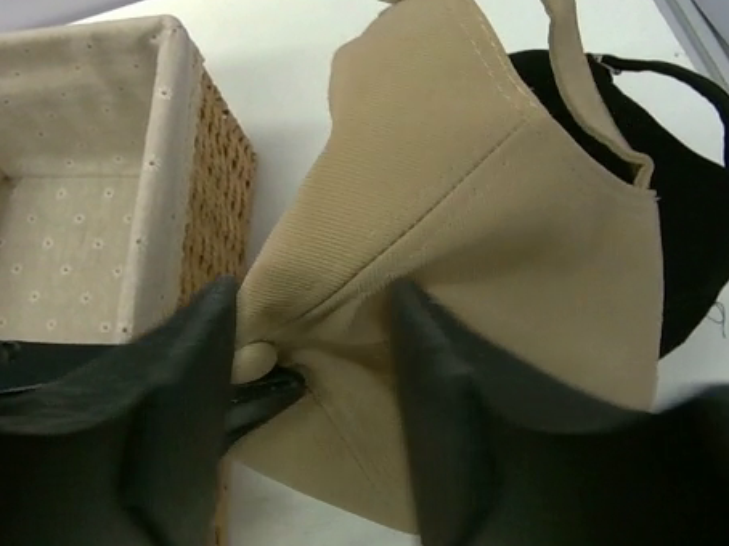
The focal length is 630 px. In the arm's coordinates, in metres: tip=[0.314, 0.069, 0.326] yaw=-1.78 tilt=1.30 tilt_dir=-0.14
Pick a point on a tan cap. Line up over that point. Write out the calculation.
Tan cap: pixel (448, 183)
Where the gripper would land: (312, 294)
Gap right in the image ≈ 0.036 m
Gap up in the image ≈ 0.023 m
Image right, in the arm's axes = (cos(yaw), sin(yaw)) = (cos(-1.78), sin(-1.78)) = (-0.208, -0.978)
Image up, in the arm's axes = (-sin(yaw), cos(yaw)) = (0.978, -0.208)
Move = gap right · image right + gap up · image up = 0.036 · (-0.208, -0.978) + 0.023 · (0.978, -0.208) = (0.015, -0.040) m
New position = tip + move = (0.314, 0.069) + (0.015, -0.040) = (0.329, 0.029) m
Distance to move = √(0.015² + (-0.040)²) = 0.043 m
Lined up already (within 0.02 m)? 0.043 ≥ 0.02, so no
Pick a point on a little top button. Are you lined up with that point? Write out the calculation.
Little top button: pixel (256, 360)
Where the gripper would land: (312, 294)
Gap right in the image ≈ -0.020 m
Gap up in the image ≈ -0.012 m
Image right, in the arm's axes = (cos(yaw), sin(yaw)) = (cos(-1.78), sin(-1.78)) = (-0.208, -0.978)
Image up, in the arm's axes = (-sin(yaw), cos(yaw)) = (0.978, -0.208)
Move = gap right · image right + gap up · image up = -0.020 · (-0.208, -0.978) + (-0.012) · (0.978, -0.208) = (-0.008, 0.022) m
New position = tip + move = (0.314, 0.069) + (-0.008, 0.022) = (0.306, 0.091) m
Distance to move = √((-0.008)² + 0.022²) = 0.023 m
Lined up (within 0.02 m)? 0.023 ≥ 0.02, so no
